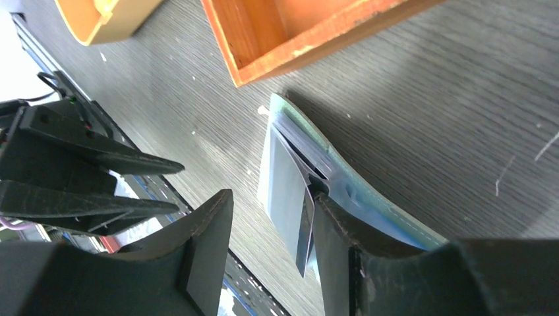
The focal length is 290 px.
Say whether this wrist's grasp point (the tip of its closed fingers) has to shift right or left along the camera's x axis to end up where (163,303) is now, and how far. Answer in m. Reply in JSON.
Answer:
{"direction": "left", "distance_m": 0.021}

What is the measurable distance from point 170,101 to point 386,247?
0.270 m

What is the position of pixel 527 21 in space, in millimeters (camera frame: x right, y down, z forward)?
(89, -50, 100)

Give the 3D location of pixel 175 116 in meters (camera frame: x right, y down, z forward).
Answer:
(-0.105, -0.047, 0.296)

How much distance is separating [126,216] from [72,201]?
5.1cm

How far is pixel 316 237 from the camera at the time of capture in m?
0.132

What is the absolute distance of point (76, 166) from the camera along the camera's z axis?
0.246m

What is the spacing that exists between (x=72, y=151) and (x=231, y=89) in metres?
0.144

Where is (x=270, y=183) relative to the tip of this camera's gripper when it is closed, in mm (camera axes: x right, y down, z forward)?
(-1, -2, 57)

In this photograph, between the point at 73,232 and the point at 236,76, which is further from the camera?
the point at 73,232

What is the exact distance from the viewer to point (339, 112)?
0.165 metres

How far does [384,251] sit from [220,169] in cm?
22.2

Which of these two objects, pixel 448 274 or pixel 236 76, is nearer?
pixel 448 274

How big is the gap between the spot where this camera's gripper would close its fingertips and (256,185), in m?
0.099

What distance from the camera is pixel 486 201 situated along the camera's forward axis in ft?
0.430

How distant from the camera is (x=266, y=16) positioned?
0.154 meters

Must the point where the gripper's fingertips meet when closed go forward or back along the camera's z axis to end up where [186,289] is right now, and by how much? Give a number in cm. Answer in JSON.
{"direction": "back", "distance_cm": 7.6}

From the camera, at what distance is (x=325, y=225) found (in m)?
0.108

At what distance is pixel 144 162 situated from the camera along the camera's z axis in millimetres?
254

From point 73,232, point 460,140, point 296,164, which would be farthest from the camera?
point 73,232

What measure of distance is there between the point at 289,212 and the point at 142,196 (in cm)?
35.2

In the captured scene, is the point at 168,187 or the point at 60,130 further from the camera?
the point at 168,187

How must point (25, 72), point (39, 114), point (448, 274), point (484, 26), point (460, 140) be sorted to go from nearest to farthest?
point (448, 274)
point (484, 26)
point (460, 140)
point (39, 114)
point (25, 72)

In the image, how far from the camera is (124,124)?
0.402 metres

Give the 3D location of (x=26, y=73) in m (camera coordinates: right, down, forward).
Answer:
(-0.584, -0.206, 0.659)

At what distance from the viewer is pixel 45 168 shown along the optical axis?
0.222 metres

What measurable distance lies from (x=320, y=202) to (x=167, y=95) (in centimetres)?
22.7
